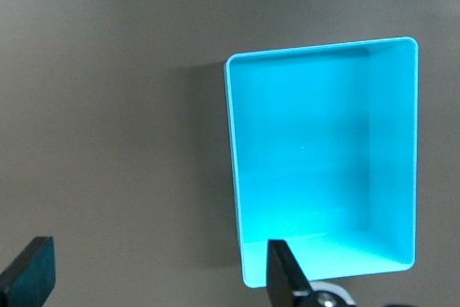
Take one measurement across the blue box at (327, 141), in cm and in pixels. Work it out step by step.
Real size ≈ 32.0 cm
Edge pixels: (319, 46), (339, 276)
Size in pixels = √((339 - 319)² + (276 - 46)²) = 231 px
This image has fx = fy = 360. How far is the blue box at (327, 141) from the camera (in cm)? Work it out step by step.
Depth = focal length · real size / size in pixels = 360 · 32.0 / 231 = 49.9 cm
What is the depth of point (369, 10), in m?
0.523
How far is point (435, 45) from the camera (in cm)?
53.3
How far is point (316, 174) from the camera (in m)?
0.564
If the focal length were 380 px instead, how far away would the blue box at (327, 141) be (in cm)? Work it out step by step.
Depth = focal length · real size / size in pixels = 380 · 32.0 / 231 = 52.6 cm
